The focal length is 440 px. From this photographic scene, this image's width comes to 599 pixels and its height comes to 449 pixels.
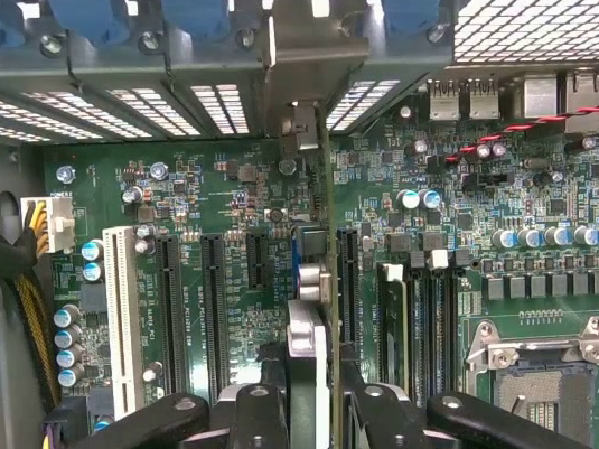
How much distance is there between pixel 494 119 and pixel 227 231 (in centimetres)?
12.9

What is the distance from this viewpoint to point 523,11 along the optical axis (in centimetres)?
12.3

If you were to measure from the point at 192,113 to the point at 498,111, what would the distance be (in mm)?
136

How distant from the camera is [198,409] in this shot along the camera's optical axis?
9.8cm

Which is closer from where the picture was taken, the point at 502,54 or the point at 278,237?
the point at 502,54

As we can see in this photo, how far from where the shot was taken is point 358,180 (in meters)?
0.206

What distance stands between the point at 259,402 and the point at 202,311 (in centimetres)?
10.8

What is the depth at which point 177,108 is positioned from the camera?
0.131 metres

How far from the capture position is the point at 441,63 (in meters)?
0.098

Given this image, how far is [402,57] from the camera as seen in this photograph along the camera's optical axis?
9.6 centimetres

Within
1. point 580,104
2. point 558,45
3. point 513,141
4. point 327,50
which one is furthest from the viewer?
point 513,141

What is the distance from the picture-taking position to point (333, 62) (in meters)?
0.096

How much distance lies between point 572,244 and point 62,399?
254 millimetres

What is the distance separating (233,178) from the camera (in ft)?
0.664

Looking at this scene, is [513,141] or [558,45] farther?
[513,141]

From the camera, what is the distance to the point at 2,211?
0.586 ft

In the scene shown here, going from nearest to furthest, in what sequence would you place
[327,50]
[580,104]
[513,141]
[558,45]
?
[327,50] → [558,45] → [580,104] → [513,141]

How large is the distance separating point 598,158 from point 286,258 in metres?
0.159

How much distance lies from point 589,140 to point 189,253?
0.191m

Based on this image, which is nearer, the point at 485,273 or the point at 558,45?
the point at 558,45

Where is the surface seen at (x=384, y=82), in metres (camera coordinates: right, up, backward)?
(0.022, 0.036, -0.112)

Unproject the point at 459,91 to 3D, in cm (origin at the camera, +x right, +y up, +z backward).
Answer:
(7.0, 5.8, -19.3)

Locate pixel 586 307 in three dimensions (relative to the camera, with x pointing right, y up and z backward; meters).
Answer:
(0.141, -0.041, -0.217)
